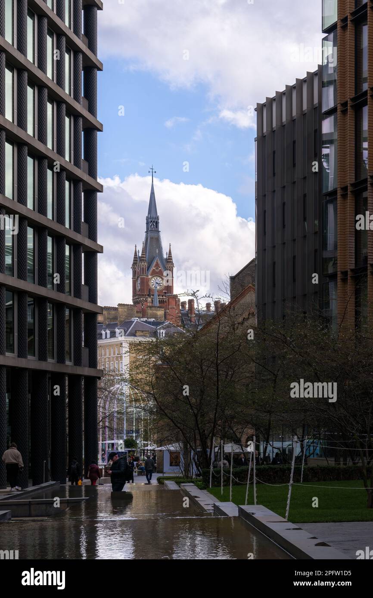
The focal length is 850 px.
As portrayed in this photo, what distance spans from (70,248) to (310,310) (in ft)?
41.0

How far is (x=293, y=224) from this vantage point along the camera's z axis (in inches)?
1967

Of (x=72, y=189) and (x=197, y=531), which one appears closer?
(x=197, y=531)

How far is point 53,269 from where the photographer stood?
126 feet

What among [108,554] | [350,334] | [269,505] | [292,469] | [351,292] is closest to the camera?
[108,554]

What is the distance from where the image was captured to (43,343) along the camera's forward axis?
3562cm

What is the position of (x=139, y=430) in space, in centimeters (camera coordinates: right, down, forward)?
(-360, 1018, 6544)

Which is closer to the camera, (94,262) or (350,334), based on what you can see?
(350,334)

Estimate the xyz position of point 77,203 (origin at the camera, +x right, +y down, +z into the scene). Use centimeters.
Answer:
(-543, -476, 4219)

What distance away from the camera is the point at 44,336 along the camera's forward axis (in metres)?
35.8

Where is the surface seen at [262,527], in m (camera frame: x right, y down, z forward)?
(1.25, 3.77, 14.01)

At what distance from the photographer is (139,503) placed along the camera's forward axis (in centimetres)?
2453

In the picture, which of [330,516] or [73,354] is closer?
[330,516]

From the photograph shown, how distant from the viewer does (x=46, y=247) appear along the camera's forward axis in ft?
120

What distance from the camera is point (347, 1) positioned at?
39375 millimetres

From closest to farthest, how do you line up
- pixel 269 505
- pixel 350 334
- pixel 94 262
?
pixel 269 505 → pixel 350 334 → pixel 94 262

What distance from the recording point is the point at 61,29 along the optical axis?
39406 millimetres

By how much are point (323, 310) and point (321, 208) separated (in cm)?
937

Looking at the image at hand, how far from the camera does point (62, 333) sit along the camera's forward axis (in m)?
38.8

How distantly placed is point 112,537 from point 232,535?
2051mm

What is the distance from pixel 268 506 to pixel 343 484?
9320 millimetres

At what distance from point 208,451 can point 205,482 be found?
11.1 m

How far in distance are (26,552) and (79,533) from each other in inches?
96.4
